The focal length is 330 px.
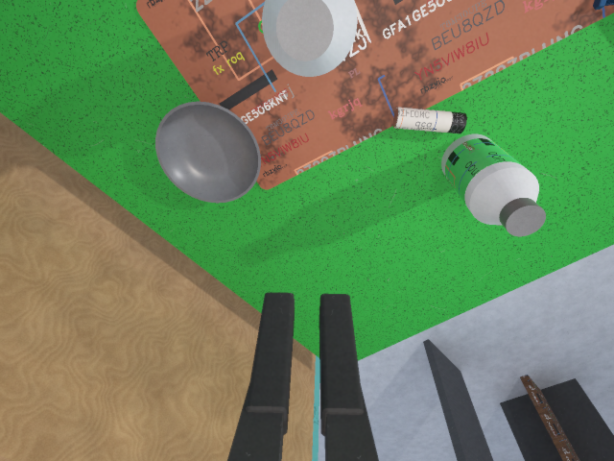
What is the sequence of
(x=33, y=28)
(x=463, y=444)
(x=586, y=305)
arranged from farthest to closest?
(x=586, y=305) > (x=463, y=444) > (x=33, y=28)

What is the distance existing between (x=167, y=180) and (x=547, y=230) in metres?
0.489

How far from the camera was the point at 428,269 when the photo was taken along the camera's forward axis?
0.473 meters

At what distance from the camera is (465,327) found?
1.759 metres

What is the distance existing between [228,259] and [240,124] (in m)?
0.207

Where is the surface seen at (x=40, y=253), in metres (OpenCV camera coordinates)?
(-0.314, 0.027, 0.391)

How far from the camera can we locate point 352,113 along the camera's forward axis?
0.357 metres

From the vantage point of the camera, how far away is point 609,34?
30.8 centimetres

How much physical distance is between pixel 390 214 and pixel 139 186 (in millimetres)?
323

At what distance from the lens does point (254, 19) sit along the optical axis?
1.030ft

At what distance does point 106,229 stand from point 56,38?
0.792 ft

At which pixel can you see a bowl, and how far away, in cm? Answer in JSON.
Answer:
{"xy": [207, 152], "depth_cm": 38.5}

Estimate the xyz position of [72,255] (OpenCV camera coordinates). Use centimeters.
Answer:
(-29.6, 3.2, 41.8)

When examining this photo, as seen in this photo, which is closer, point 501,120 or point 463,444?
point 501,120

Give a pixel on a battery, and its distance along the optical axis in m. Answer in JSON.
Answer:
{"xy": [430, 120], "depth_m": 0.337}

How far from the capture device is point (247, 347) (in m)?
0.564

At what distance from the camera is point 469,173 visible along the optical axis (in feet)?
1.038

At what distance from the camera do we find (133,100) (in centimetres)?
36.3

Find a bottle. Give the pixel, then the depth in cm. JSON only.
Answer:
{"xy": [309, 34], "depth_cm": 17.4}

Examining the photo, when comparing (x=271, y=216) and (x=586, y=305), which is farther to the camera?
(x=586, y=305)
